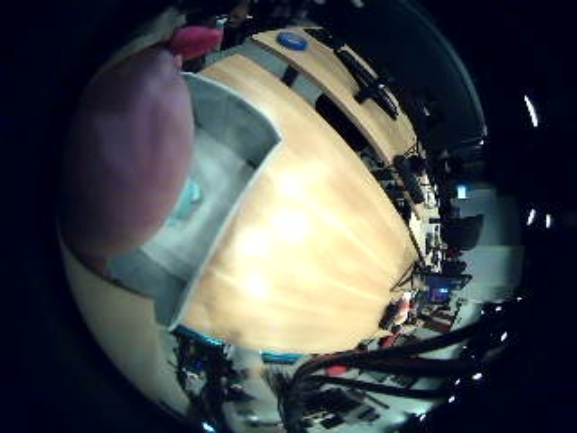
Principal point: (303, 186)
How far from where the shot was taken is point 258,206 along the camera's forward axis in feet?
1.021

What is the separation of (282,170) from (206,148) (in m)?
0.190

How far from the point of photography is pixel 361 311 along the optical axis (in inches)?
17.52

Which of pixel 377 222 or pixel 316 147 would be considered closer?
pixel 316 147

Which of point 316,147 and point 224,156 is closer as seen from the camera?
point 224,156

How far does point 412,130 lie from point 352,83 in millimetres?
600

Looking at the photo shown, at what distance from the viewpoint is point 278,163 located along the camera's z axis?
340 millimetres

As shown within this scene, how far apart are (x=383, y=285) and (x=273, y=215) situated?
64.1 cm

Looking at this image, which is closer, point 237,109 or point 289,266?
point 237,109

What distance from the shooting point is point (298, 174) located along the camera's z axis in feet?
1.187

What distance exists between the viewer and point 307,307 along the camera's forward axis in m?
0.342

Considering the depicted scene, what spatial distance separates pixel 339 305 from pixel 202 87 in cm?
68.8

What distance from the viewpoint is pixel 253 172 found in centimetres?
29.6

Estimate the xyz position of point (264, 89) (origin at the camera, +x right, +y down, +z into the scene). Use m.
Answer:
(-0.110, -0.324, 0.336)

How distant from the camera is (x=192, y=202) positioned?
231 millimetres

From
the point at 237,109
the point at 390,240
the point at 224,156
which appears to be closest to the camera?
the point at 237,109

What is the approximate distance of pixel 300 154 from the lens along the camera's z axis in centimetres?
36.9

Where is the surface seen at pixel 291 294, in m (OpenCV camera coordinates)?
(-0.025, 0.276, 0.325)

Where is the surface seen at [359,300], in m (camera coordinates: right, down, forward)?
(0.246, 0.431, 0.441)

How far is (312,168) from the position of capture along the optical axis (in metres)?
0.383

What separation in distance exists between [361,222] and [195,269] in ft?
1.661

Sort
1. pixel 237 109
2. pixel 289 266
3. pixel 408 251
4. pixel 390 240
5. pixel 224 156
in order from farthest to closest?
pixel 408 251
pixel 390 240
pixel 289 266
pixel 224 156
pixel 237 109

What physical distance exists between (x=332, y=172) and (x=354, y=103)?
11.37 inches
